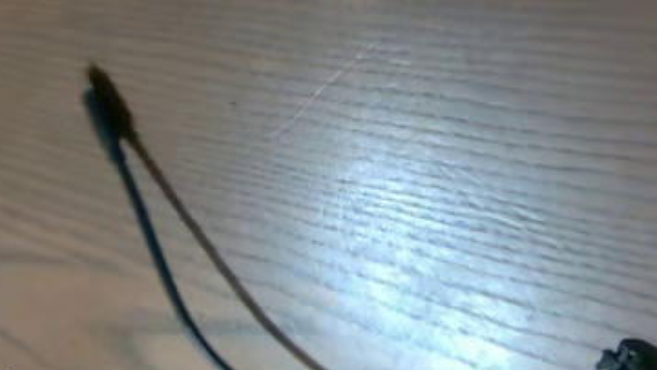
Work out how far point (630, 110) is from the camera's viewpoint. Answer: roughly 6.5 in
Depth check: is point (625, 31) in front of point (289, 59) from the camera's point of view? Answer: yes
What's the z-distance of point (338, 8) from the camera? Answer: roughly 7.2 in
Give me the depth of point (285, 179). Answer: roughly 8.3 in
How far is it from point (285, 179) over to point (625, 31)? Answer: roughly 4.4 in
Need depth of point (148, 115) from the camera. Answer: roughly 8.7 in
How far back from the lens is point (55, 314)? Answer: roughly 11.1 in
